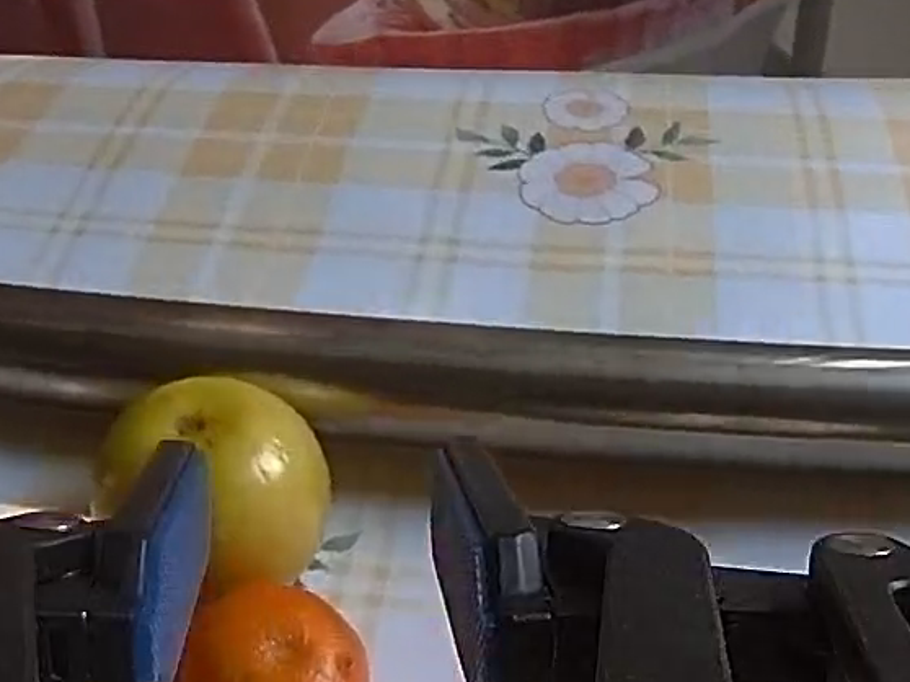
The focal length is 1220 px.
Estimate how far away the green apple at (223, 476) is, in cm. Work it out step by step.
Actual size ≈ 4.7 cm
Opposite edges: (126, 403), (317, 547)
Size in the image = √((317 - 126)² + (547 - 403)²) = 239 px
Distance from the camera = focal length × actual size / size in the image = 1220 × 4.7 / 239 = 24.0 cm
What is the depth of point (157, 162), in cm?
36.6
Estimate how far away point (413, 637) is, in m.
0.231
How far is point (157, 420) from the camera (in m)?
0.232
